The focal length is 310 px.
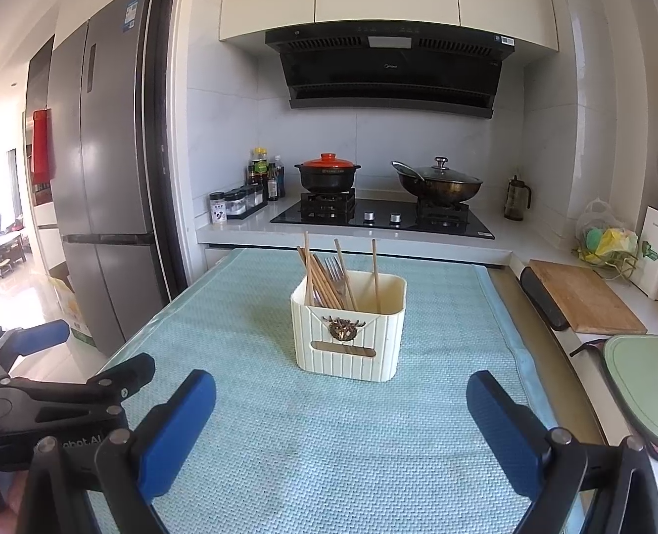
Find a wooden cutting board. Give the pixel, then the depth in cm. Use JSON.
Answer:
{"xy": [582, 295], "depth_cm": 49.2}

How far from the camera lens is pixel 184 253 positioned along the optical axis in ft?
3.141

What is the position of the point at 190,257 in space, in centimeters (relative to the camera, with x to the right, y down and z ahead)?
(-48.0, -3.5, 97.6)

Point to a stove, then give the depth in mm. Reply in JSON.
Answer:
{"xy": [384, 216], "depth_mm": 1070}

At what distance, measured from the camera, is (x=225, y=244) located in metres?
1.009

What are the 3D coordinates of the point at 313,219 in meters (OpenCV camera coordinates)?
(-0.052, -0.164, 1.039)

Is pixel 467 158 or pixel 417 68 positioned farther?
pixel 467 158

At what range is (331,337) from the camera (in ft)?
1.380

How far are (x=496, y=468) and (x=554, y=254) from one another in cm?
75.8

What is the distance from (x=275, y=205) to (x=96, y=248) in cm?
87.3

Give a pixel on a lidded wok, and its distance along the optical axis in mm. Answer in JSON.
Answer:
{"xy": [439, 183], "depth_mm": 926}

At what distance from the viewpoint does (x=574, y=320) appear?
41.6cm

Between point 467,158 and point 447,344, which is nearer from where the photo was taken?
point 447,344

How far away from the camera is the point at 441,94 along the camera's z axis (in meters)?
1.047

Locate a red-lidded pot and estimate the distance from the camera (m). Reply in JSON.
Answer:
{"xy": [327, 172], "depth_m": 1.055}

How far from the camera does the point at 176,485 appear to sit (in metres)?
0.261

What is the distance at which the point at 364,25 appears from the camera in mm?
787

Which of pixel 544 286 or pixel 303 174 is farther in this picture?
pixel 303 174

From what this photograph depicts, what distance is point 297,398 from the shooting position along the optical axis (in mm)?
409

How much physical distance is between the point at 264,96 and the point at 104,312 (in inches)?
53.66

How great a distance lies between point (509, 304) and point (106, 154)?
142.9 centimetres
